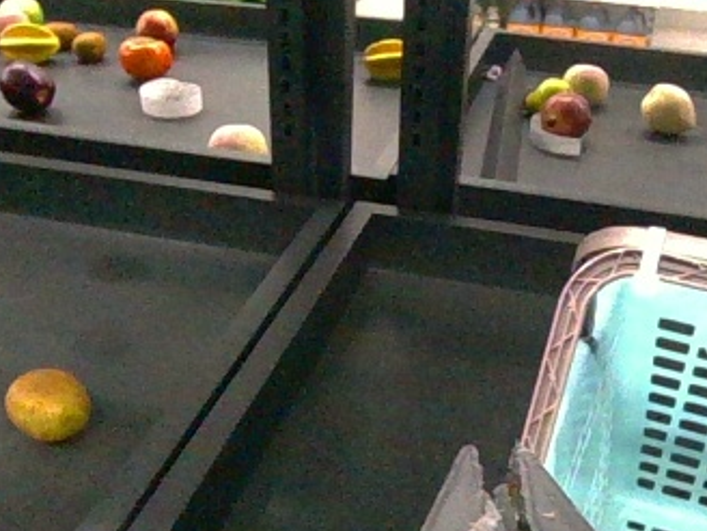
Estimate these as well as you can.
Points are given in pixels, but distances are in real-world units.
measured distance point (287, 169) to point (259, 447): 0.385 m
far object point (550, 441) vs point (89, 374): point (89, 374)
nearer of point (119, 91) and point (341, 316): point (341, 316)
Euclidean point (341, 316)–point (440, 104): 0.248 m
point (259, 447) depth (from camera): 0.697 m
